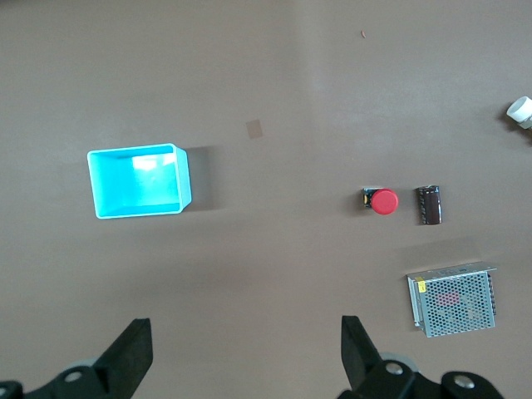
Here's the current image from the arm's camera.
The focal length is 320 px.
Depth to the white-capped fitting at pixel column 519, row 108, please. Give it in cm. 48.4
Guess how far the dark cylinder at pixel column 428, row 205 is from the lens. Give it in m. 0.525
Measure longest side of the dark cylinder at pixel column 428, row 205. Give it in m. 0.065
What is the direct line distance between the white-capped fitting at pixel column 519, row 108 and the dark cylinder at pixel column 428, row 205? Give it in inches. 7.6
